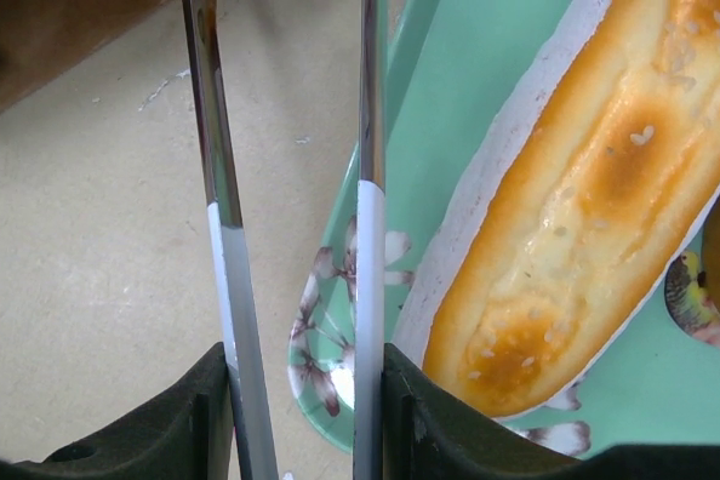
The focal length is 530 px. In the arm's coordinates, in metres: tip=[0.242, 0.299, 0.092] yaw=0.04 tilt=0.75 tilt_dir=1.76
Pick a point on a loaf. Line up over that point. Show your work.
Loaf: pixel (639, 108)
Where the gripper would land: (332, 307)
Gap right in the image ≈ 0.096 m
Gap up in the image ≈ 0.071 m
Image right, in the arm's axes = (cos(yaw), sin(yaw)) = (cos(0.04), sin(0.04)) = (0.999, 0.040)
Image up, in the arm's axes = (-sin(yaw), cos(yaw)) = (-0.040, 0.999)
Move = gap right × image right + gap up × image up = 0.096 × (0.999, 0.040) + 0.071 × (-0.040, 0.999) = (0.093, 0.075) m
New position = tip + move = (0.242, 0.299) + (0.093, 0.075) = (0.335, 0.374) m
Distance to move = √(0.093² + 0.075²) = 0.119 m
Lined up before moving (within 0.02 m)? 0.119 ≥ 0.02, so no
